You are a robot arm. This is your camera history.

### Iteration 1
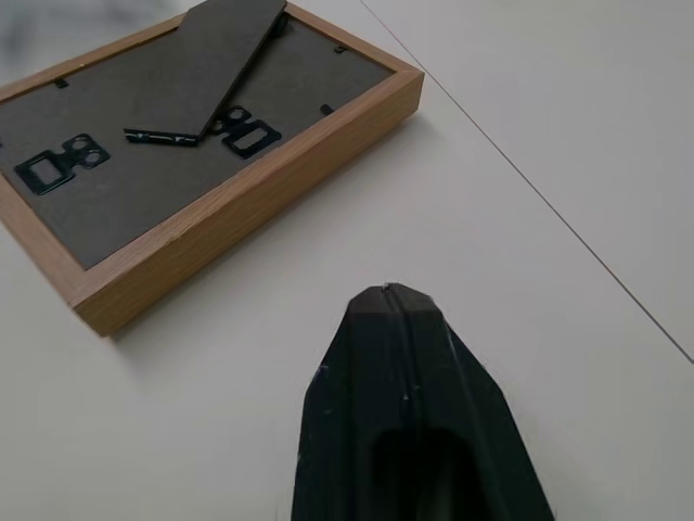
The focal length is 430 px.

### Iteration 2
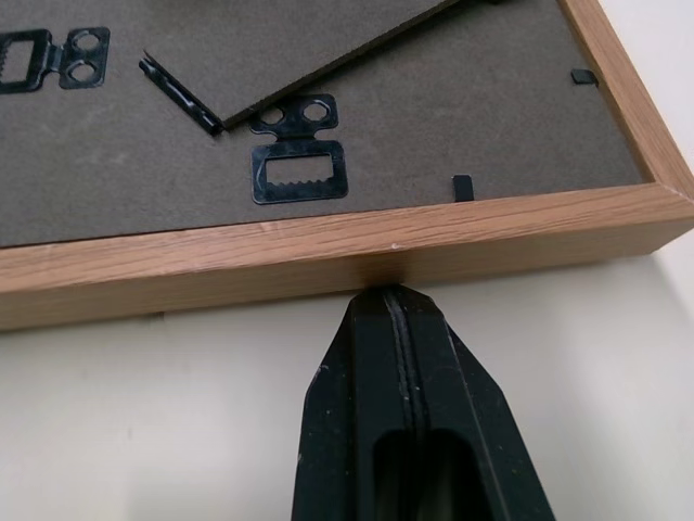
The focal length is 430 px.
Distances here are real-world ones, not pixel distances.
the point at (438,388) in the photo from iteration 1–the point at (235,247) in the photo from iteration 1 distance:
11.1 cm
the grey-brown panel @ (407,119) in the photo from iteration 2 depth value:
10.2 cm
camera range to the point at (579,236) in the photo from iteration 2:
8.7 cm
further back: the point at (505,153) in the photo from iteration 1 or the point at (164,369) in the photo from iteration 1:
the point at (505,153) in the photo from iteration 1
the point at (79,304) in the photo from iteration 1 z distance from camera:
11.9 cm
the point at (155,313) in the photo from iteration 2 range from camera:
9.9 cm
